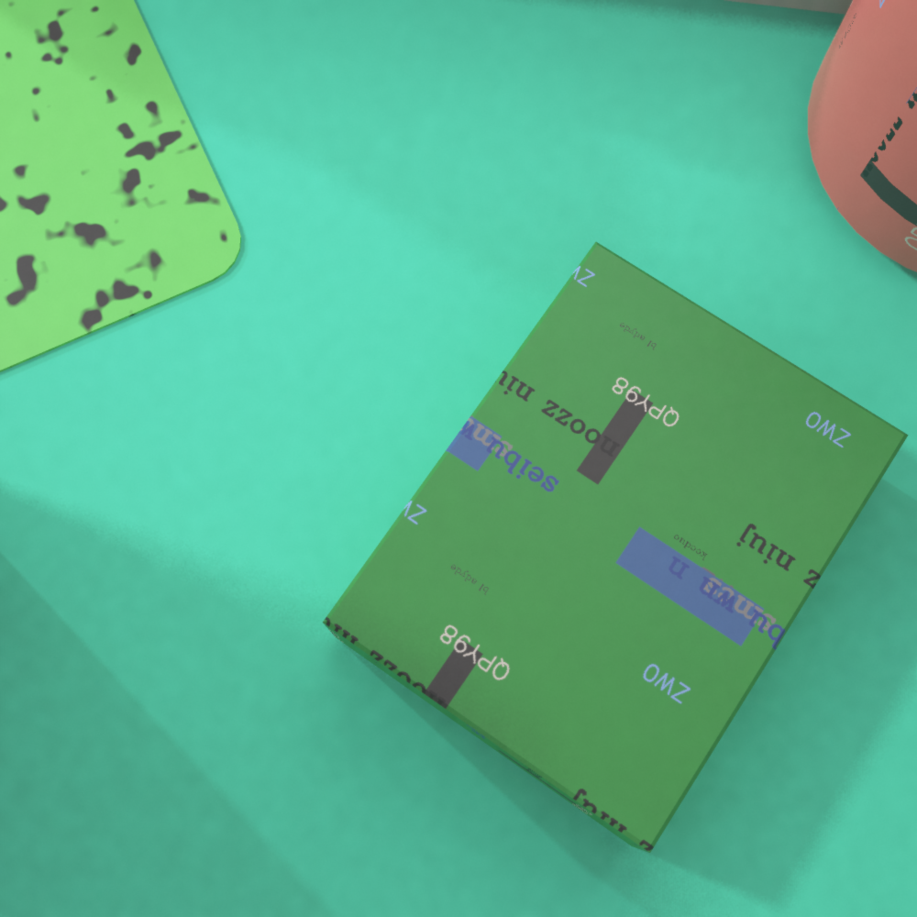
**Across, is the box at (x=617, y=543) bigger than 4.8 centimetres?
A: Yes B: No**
A

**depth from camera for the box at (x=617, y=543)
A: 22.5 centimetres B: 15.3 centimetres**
A

